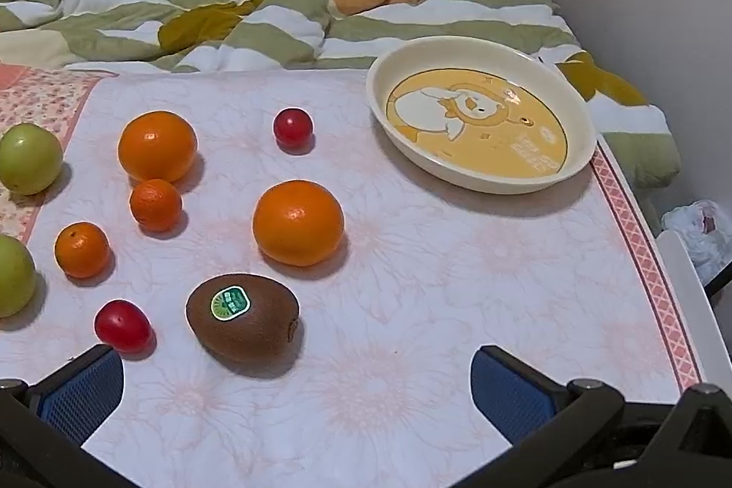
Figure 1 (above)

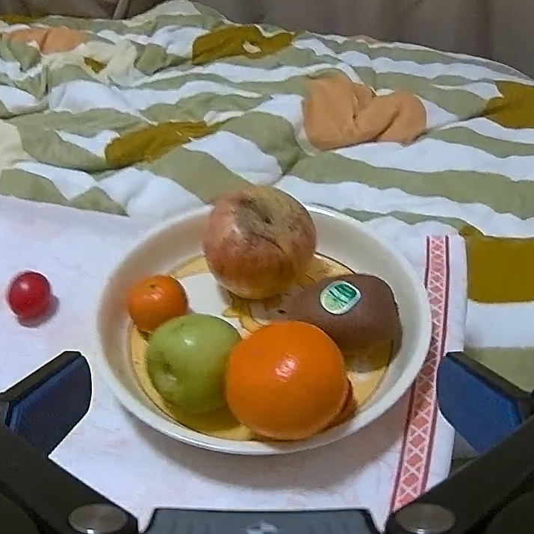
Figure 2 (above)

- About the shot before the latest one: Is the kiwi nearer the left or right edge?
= left
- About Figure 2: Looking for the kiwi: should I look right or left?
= right
